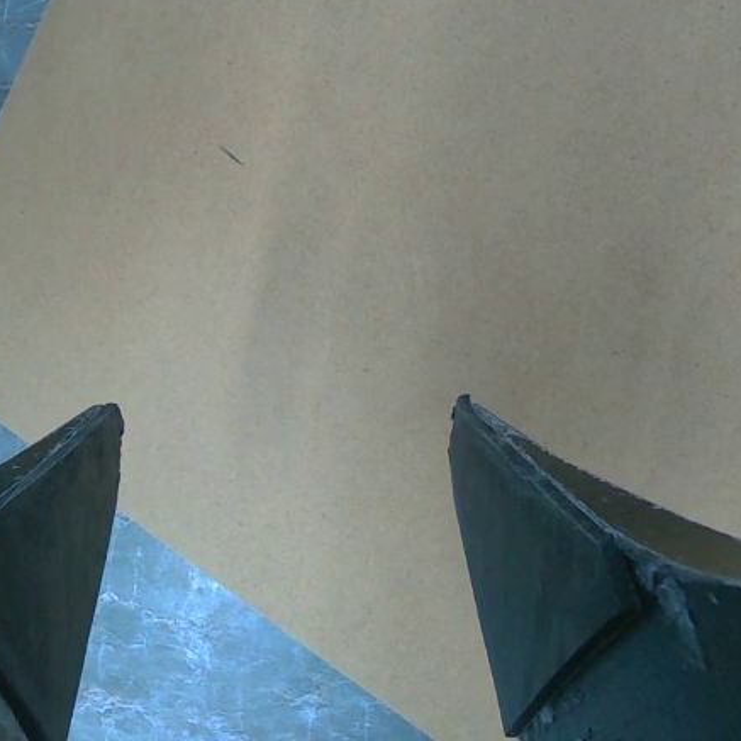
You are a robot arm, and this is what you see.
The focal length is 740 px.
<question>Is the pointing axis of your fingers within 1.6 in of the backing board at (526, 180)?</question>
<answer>no</answer>
